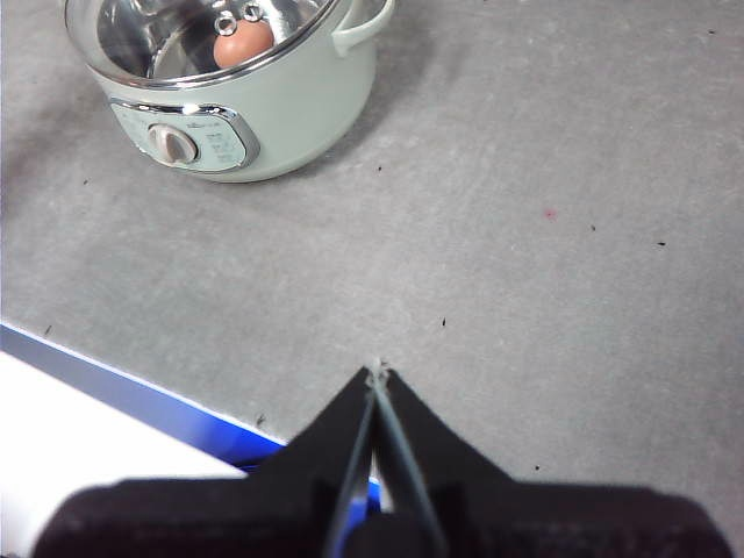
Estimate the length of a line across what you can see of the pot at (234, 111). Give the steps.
True span ≈ 22.1 cm
Edge pixels: (102, 91), (370, 91)
Span in the image = 370 − 102 = 268 px
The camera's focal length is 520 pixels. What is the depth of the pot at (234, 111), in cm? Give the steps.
Distance = focal length × true span ÷ span in the image = 520 × 22.1 ÷ 268 = 42.9 cm
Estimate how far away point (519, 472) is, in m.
0.362
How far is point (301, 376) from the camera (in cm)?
41.3
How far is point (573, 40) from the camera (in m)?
0.520
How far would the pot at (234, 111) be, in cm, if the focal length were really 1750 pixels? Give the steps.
Distance = focal length × true span ÷ span in the image = 1750 × 22.1 ÷ 268 = 144.3 cm
